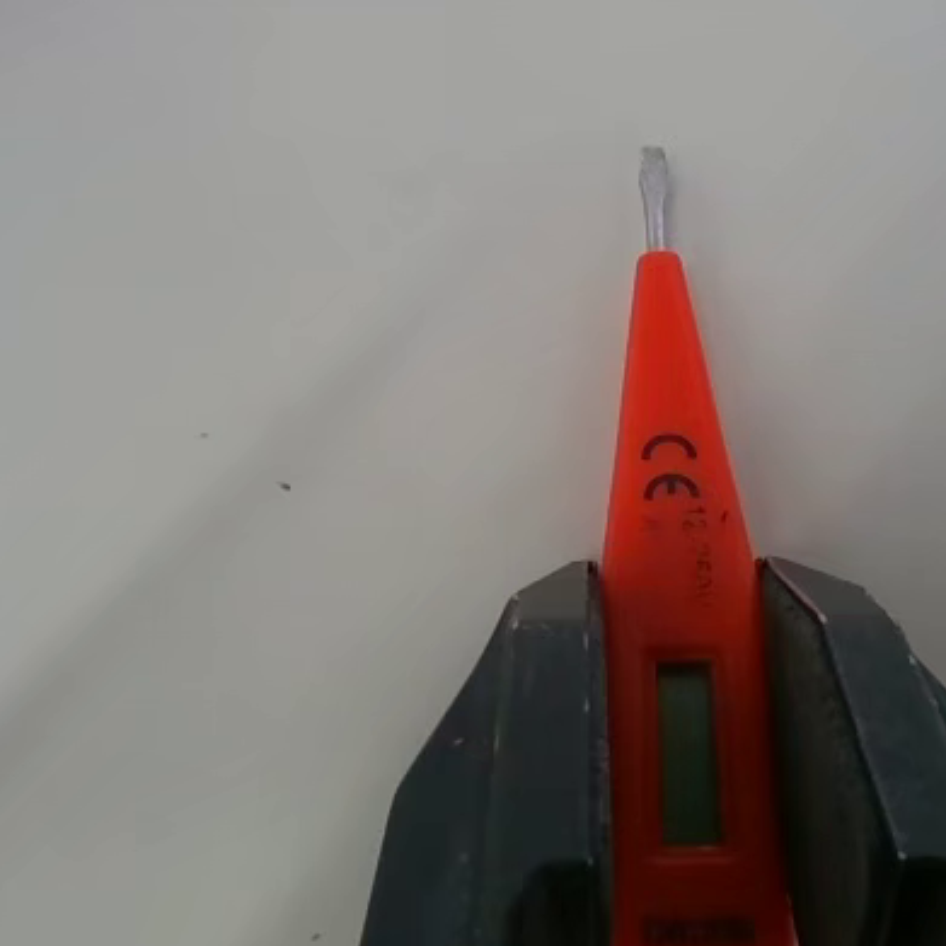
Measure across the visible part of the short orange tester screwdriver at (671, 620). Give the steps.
True span ≈ 1.4 cm
Edge pixels: (607, 622), (762, 618)
Apparent span = √((762 − 607)² + (622 − 618)²) = 155 px
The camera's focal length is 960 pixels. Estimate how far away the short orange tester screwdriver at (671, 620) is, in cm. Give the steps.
Depth = focal length × true span / apparent span = 960 × 1.4 / 155 = 8.7 cm
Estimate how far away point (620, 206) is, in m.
0.12
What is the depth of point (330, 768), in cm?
9.7
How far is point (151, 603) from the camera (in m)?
0.10
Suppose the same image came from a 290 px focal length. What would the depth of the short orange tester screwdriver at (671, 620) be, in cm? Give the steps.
Depth = focal length × true span / apparent span = 290 × 1.4 / 155 = 2.6 cm
